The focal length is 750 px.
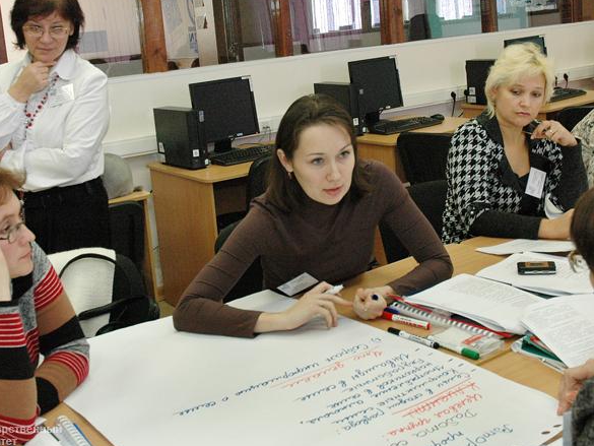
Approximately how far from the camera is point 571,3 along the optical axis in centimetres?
697

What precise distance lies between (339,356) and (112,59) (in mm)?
3498

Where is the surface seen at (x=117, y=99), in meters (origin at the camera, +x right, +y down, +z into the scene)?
(-1.07, -0.74, 4.37)

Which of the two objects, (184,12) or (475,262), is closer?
(475,262)

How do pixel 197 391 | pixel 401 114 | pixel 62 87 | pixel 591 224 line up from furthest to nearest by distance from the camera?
1. pixel 401 114
2. pixel 62 87
3. pixel 197 391
4. pixel 591 224

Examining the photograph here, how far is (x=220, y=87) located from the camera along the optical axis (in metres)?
4.56

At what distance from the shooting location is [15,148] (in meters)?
2.69

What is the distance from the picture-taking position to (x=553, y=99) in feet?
19.4

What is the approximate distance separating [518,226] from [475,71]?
3709 millimetres

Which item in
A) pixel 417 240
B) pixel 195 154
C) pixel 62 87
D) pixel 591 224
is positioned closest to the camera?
pixel 591 224

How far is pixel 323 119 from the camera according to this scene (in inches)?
79.7

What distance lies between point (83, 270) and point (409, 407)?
3.33 ft

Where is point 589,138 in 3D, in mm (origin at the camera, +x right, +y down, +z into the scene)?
(1200, -347, 3135)

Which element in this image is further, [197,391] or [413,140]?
[413,140]

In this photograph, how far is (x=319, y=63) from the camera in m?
5.25

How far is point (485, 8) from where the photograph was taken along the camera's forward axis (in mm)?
6344

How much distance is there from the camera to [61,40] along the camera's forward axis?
2.64 meters

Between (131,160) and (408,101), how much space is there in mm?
2279

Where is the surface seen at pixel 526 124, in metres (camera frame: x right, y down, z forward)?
(0.81, -0.35, 2.68)

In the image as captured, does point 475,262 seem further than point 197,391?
Yes

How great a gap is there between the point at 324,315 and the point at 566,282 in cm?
64

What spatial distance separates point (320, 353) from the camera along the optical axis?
160 centimetres

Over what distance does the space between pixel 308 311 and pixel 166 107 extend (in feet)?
9.83
